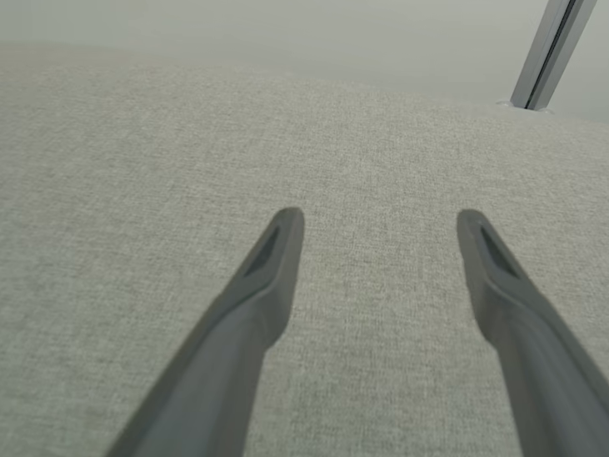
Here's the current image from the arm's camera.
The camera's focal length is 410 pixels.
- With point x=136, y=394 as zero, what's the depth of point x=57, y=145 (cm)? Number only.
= 10.3
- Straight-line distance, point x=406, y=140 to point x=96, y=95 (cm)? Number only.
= 21.3
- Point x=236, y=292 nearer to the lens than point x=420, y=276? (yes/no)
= yes
